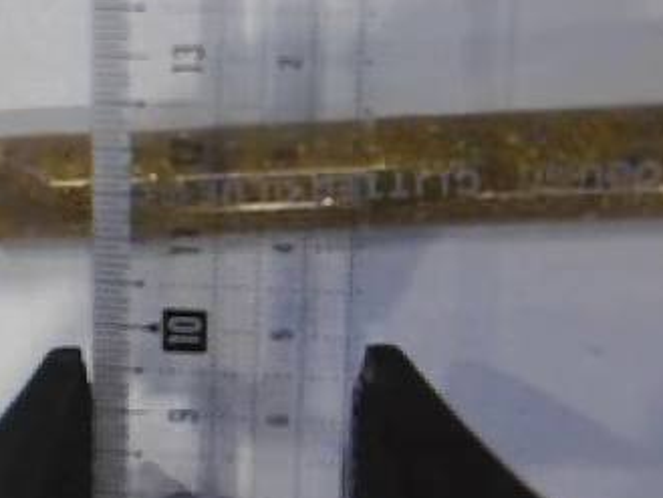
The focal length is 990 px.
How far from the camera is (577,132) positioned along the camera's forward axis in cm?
12.2

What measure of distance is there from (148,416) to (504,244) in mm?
53

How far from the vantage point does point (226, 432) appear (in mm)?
113

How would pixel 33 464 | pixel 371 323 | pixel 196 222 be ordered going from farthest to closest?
1. pixel 371 323
2. pixel 196 222
3. pixel 33 464

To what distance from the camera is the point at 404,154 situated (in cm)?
12.1

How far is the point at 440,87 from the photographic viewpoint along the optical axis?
12.9cm

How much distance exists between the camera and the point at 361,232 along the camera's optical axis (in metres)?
0.126

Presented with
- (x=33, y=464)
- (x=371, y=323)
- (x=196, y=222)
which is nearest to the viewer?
(x=33, y=464)

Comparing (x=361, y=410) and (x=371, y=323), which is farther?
(x=371, y=323)

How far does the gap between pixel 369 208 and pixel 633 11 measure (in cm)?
4.1

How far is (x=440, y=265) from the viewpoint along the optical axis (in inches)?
5.37

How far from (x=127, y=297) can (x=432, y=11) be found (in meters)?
0.054

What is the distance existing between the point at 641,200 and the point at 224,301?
0.052 m

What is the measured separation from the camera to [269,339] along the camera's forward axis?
0.370 ft

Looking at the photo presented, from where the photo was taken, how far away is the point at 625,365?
0.140 meters

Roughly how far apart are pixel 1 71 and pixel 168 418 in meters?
0.053

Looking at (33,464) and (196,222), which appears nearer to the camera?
(33,464)

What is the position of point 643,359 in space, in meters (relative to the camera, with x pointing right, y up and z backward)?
(0.041, -0.015, -0.140)

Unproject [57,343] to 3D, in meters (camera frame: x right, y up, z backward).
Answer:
(-0.039, -0.014, -0.140)

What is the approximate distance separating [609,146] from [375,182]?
0.028 m

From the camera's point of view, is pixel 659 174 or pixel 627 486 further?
pixel 627 486

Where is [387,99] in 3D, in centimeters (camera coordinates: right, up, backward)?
(0.7, 2.0, -13.0)

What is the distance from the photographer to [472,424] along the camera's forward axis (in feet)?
0.469
